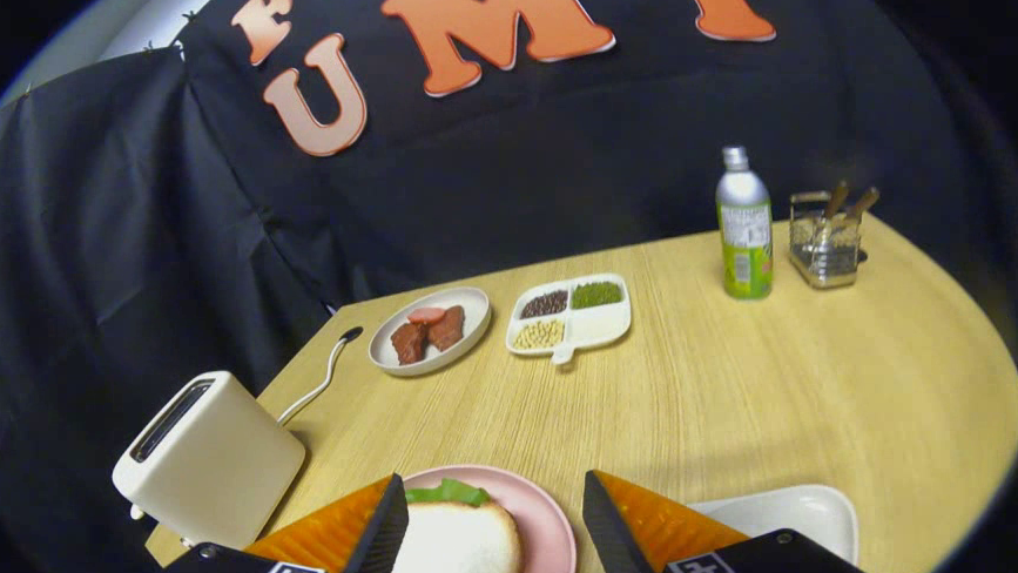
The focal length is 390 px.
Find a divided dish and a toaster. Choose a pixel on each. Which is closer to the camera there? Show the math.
Divided dish: at (570, 314), depth ≈ 49.0 cm
Toaster: at (208, 459), depth ≈ 29.2 cm
Compare the depths: 29.2 < 49.0
Answer: toaster
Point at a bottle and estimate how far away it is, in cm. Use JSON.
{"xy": [745, 227], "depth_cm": 32.8}
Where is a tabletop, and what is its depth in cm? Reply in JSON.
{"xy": [762, 404], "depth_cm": 27.1}
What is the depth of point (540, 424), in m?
0.36
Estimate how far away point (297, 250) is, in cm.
105.0
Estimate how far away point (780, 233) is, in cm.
48.2
